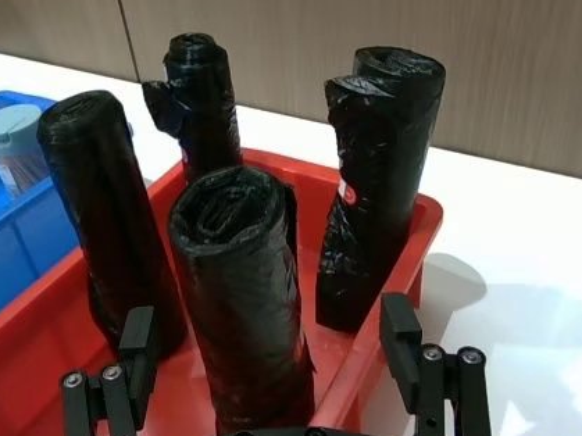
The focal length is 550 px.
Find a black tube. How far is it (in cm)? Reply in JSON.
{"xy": [240, 290], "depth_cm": 18.0}
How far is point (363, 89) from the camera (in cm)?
26.5
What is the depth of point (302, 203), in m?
0.373
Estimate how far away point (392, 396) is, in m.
0.299
